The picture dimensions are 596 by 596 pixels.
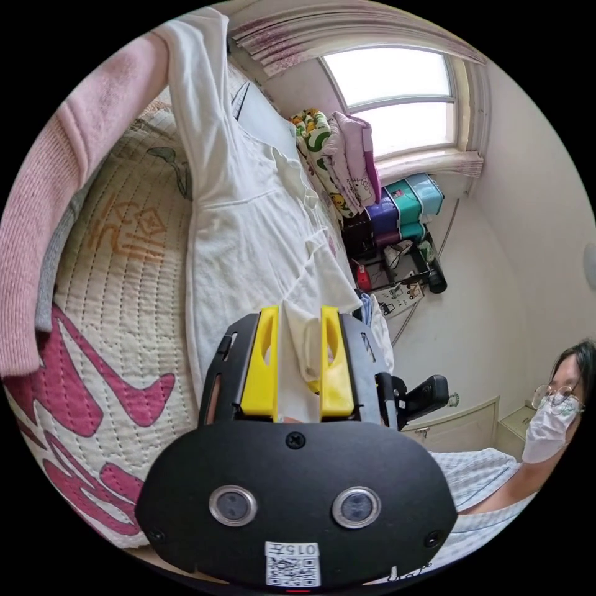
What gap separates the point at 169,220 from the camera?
157 millimetres

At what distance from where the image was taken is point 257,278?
0.244 m

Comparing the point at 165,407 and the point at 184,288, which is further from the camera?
the point at 184,288

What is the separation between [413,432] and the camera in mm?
2216

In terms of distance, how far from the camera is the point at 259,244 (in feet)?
0.855

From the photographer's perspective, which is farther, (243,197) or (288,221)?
(288,221)

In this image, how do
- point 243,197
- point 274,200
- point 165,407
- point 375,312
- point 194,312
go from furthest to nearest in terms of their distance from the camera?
1. point 375,312
2. point 274,200
3. point 243,197
4. point 194,312
5. point 165,407

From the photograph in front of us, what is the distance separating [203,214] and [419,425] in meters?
3.723

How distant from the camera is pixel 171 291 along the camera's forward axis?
14.9 cm

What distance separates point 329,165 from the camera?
118.5 cm

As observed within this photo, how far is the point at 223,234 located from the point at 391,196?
271.7 centimetres

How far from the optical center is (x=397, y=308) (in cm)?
269.8

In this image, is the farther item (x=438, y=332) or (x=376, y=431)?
(x=438, y=332)

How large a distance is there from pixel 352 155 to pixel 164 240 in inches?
65.03

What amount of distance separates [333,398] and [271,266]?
0.830 ft

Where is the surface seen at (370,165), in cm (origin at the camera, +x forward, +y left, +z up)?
(121.1, -64.3, 125.5)

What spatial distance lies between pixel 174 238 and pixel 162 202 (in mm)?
53

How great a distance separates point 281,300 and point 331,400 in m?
0.237

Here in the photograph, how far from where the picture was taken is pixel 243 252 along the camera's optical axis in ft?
0.719

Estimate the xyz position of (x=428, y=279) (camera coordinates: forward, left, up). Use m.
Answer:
(2.330, -2.032, 0.398)

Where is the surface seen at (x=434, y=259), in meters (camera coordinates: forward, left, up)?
(2.242, -2.141, 0.704)

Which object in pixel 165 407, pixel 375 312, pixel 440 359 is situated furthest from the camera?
pixel 440 359

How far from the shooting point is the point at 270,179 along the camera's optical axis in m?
0.367
